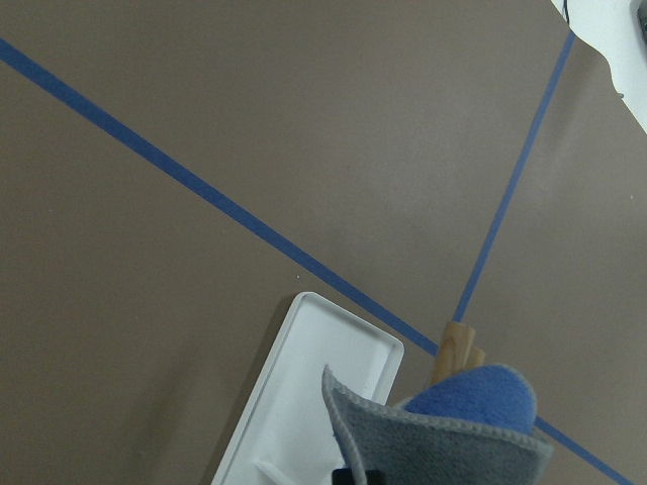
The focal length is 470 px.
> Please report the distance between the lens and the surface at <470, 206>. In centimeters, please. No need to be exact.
Roughly 43 centimeters from the viewpoint.
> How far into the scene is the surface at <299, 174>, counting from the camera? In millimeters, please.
Somewhere near 346 millimeters.
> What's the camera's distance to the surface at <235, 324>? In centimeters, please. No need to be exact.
32 centimeters from the camera.
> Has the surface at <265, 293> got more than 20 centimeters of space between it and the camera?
yes
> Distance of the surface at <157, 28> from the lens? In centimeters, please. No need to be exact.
Its depth is about 30 centimeters.
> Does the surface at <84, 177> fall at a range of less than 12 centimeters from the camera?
no
